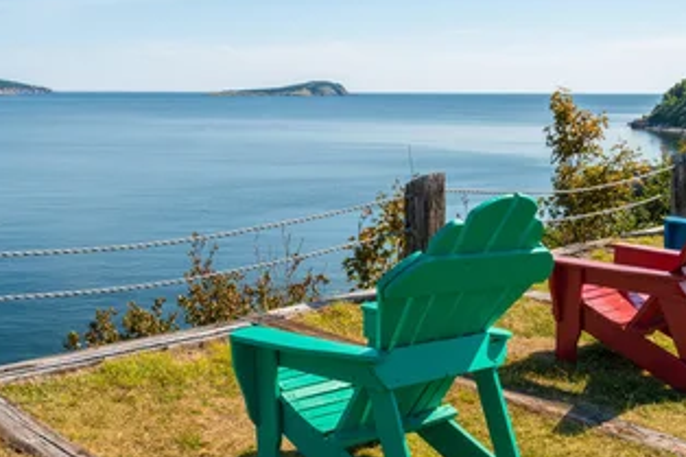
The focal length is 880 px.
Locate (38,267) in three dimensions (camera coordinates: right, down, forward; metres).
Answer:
(-6.74, 0.88, 19.12)

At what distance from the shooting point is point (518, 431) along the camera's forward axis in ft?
15.1

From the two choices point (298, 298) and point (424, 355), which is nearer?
point (424, 355)

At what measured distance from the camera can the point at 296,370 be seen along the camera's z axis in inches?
162

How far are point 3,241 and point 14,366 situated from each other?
1785cm

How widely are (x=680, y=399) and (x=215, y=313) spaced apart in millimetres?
5288

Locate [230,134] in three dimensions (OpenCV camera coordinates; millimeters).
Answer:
(-9784, -8147, 75391)

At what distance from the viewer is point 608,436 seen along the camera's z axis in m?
4.54

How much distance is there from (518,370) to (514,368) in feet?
0.16

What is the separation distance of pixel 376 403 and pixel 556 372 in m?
2.46

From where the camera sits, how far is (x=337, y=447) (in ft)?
11.9

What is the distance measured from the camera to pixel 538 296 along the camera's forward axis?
767 centimetres

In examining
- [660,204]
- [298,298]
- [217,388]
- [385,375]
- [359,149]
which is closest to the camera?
[385,375]

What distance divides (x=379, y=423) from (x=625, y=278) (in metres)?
2.41

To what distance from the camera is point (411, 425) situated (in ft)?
12.0

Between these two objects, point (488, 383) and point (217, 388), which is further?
point (217, 388)

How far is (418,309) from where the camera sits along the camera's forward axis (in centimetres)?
334

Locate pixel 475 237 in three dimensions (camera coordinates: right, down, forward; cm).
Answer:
(50, 3, 337)

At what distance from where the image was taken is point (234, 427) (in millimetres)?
4600

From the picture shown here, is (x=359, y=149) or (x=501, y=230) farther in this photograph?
(x=359, y=149)

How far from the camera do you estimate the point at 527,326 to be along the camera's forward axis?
22.0 ft

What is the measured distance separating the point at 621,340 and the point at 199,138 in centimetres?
6464

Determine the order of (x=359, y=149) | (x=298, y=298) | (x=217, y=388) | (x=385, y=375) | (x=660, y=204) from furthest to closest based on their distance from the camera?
(x=359, y=149)
(x=660, y=204)
(x=298, y=298)
(x=217, y=388)
(x=385, y=375)
